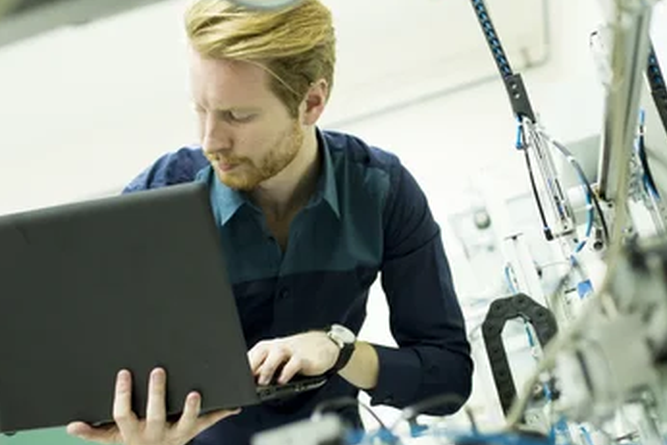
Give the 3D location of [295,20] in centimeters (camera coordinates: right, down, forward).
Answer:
(-7, -39, 158)

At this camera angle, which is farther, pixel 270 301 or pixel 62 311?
pixel 270 301

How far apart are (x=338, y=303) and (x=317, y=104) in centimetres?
41

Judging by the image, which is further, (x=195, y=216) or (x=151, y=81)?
(x=151, y=81)

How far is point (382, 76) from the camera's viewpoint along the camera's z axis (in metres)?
4.55

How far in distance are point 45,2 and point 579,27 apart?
3.66m

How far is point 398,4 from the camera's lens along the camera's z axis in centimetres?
394

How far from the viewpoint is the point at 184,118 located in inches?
177

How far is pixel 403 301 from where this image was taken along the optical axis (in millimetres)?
1660

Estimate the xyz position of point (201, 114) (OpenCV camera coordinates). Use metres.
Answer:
(-0.24, -0.20, 1.53)

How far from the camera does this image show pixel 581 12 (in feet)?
12.6

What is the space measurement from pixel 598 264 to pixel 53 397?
0.74 metres

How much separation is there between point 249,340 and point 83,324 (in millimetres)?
500

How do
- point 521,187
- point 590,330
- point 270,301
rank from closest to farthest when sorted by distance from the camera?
point 590,330 → point 270,301 → point 521,187

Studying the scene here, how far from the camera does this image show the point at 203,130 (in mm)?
1546

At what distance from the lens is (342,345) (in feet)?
4.36

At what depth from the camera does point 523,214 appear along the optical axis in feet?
10.1

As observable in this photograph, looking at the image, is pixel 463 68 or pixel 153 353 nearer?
pixel 153 353

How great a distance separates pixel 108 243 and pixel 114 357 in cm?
15

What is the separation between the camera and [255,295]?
61.1 inches

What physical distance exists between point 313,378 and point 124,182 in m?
3.62

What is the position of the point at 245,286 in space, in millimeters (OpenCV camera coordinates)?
(-162, 118, 1548)

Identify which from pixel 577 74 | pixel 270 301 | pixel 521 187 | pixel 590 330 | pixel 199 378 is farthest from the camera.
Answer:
pixel 577 74
